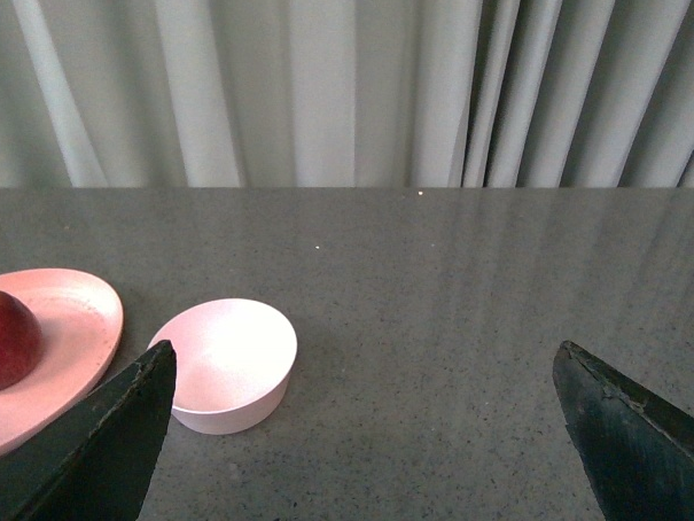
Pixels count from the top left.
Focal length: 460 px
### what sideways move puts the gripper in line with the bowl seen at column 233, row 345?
9.4 cm to the left.

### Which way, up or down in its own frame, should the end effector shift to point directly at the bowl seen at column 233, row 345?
Down.

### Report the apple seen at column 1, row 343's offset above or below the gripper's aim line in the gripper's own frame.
17.4 cm down.

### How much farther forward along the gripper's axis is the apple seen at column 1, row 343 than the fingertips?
19.7 cm.

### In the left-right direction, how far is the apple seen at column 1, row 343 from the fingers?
26.7 cm to the left.

